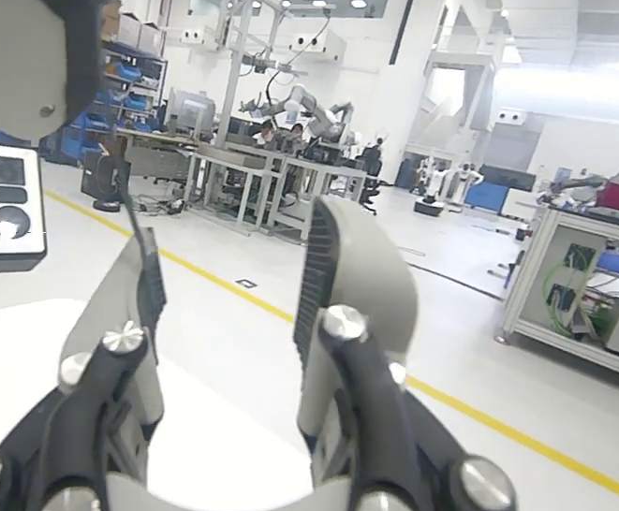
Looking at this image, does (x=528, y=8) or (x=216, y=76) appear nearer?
(x=216, y=76)

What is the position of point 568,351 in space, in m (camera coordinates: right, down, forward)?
(1.511, 0.561, 2.916)

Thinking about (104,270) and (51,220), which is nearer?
(104,270)

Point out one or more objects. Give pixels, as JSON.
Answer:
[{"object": "zip tie", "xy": [127, 197]}]

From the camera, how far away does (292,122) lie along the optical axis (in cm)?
395.5

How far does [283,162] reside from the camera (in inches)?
161.79

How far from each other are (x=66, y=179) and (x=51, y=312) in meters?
4.06

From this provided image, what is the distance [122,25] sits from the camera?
4156 millimetres

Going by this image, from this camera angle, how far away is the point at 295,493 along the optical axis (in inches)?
17.72

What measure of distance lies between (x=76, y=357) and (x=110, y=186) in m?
3.86

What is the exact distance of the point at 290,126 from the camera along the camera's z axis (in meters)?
4.06

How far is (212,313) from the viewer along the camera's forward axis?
2.24 metres

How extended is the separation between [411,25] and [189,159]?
4.30 metres

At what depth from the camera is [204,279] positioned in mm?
2644

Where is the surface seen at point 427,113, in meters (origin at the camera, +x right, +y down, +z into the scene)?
(1.765, -2.257, 6.862)

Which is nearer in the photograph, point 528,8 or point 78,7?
point 78,7

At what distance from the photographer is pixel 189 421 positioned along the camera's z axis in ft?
1.62

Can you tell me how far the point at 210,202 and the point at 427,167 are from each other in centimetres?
391.6
